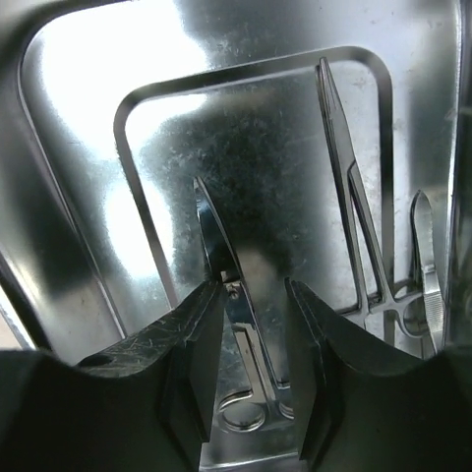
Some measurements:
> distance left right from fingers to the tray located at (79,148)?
55 millimetres to the left to line up with the tray located at (79,148).
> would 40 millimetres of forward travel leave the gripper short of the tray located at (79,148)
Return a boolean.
False
